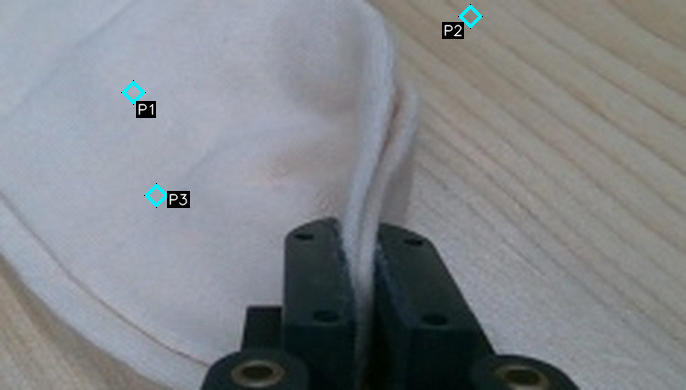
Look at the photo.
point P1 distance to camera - 0.13 meters
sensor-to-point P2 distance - 0.16 meters
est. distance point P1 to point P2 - 0.08 meters
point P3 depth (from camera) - 0.11 meters
